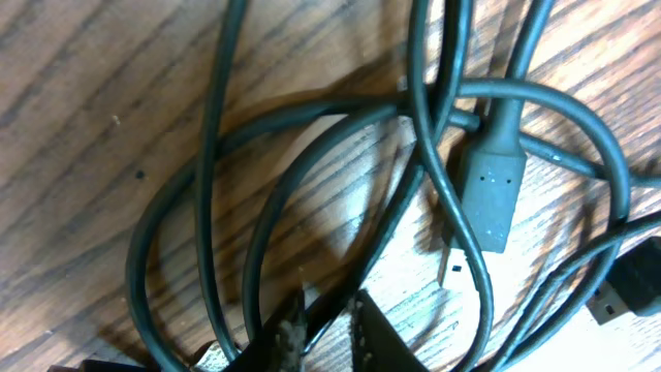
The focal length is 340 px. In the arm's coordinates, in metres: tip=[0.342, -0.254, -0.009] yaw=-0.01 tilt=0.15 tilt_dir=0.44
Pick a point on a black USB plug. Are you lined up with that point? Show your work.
Black USB plug: pixel (627, 293)
Going straight down, the gripper lands at: (327, 303)
Gap right in the picture ≈ 0.089 m
Gap up in the picture ≈ 0.002 m
Picture right, in the arm's axes = (cos(yaw), sin(yaw)) = (cos(-0.01), sin(-0.01)) = (1.000, -0.010)
Picture up, in the arm's axes = (-sin(yaw), cos(yaw)) = (0.010, 1.000)
Move = gap right × picture right + gap up × picture up = 0.089 × (1.000, -0.010) + 0.002 × (0.010, 1.000) = (0.089, 0.001) m
Goal = tip + move = (0.342, -0.254) + (0.089, 0.001) = (0.431, -0.253) m
Distance to move = √(0.089² + 0.001²) = 0.089 m
Lined up (within 0.02 m)? 0.089 ≥ 0.02, so no
